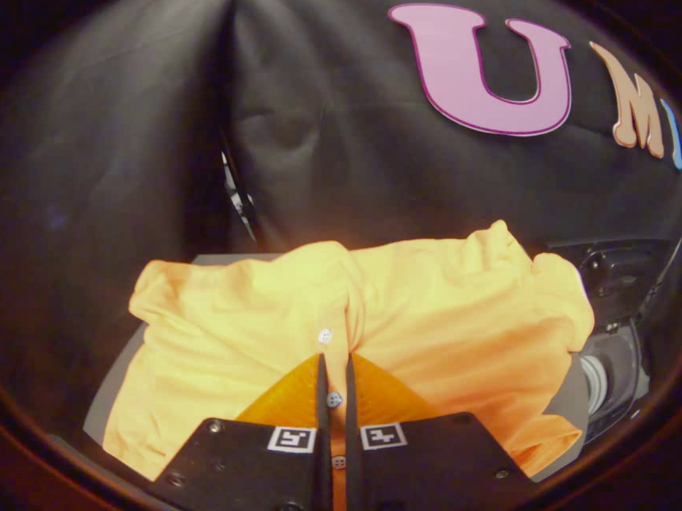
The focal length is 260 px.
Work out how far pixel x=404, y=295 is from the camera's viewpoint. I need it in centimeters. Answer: 16.9 centimeters
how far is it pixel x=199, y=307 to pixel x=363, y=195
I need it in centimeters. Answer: 34.7 centimeters
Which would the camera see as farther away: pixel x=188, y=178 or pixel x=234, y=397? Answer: pixel x=188, y=178
